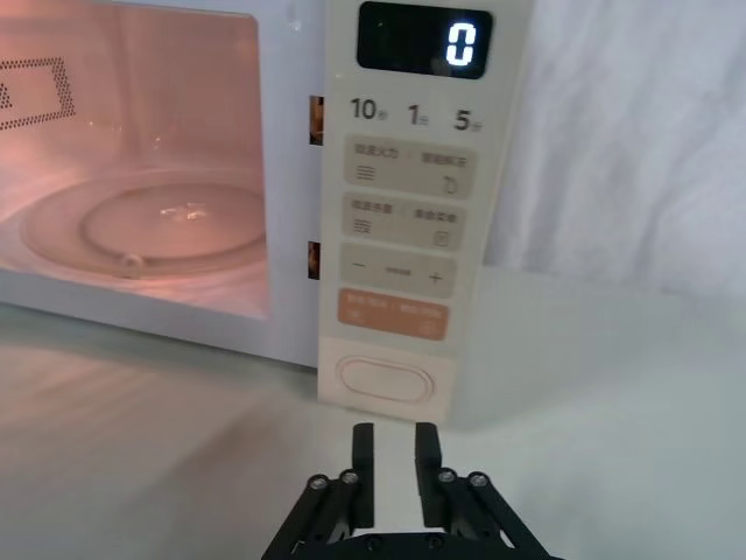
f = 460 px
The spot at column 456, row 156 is 7 inches above the work surface.
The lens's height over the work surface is 9 inches.
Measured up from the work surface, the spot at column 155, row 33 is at 7 inches.
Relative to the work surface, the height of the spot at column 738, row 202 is 3 inches.
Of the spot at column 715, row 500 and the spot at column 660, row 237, the spot at column 715, row 500 is lower.
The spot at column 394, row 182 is 6 inches above the work surface.
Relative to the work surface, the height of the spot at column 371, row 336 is 3 inches.
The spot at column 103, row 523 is 0 inches above the work surface.
